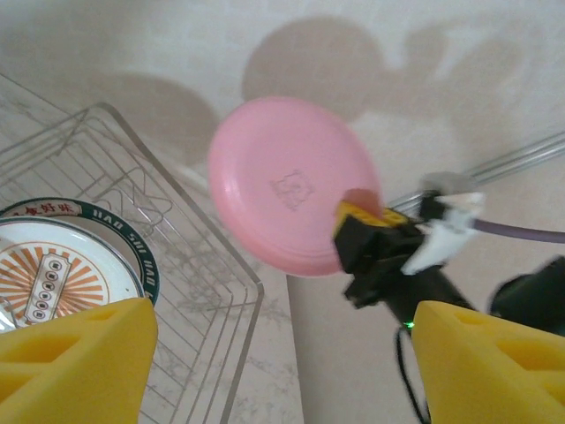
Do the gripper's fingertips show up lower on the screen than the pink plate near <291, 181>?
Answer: Yes.
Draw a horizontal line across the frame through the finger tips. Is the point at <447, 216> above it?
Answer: Yes.
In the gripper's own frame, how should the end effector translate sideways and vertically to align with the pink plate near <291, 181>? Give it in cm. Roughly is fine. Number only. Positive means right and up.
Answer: [1, -8]
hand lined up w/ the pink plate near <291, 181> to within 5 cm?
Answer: No.
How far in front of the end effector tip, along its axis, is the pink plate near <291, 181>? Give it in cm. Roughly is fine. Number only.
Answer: 27
